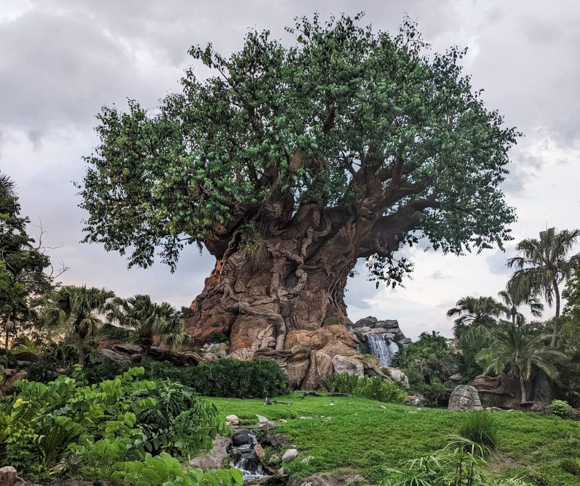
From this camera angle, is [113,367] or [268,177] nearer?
[113,367]

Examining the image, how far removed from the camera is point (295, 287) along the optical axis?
24.8 metres

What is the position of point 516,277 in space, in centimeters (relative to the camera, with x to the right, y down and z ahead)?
(1525, 230, 3005)

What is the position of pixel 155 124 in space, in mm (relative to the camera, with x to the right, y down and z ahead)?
(-6755, -5920, 22391)

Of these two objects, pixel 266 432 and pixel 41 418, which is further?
pixel 266 432

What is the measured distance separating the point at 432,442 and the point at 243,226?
1709 centimetres

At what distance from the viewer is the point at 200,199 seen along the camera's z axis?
65.8 feet

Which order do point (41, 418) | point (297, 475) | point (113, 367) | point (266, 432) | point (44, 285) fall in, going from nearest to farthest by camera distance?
point (41, 418) < point (297, 475) < point (266, 432) < point (113, 367) < point (44, 285)

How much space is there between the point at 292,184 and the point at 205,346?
930 cm

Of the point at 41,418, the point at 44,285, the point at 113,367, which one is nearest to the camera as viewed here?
the point at 41,418

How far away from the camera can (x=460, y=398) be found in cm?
1263

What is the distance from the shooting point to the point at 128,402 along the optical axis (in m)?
5.62

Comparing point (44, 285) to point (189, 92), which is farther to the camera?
point (189, 92)

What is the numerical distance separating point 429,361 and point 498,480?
23143 millimetres

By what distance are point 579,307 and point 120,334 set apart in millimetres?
18594

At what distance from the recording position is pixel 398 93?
2109cm

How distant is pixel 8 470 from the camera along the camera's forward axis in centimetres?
410

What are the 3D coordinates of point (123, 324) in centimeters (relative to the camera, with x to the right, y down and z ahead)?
(-603, 296, 1616)

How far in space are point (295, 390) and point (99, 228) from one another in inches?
525

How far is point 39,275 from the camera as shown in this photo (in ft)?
64.5

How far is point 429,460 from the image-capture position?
6.13 m

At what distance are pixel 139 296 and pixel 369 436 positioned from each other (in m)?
10.9

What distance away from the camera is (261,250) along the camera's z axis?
961 inches
